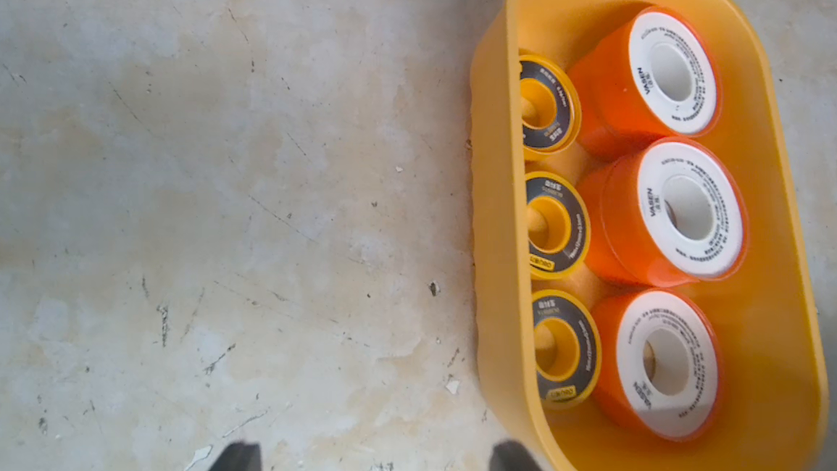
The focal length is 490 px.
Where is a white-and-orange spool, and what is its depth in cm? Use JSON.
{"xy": [644, 81], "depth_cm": 26.0}
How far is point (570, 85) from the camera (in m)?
0.287
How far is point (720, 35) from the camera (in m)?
0.281
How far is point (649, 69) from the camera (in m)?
0.264
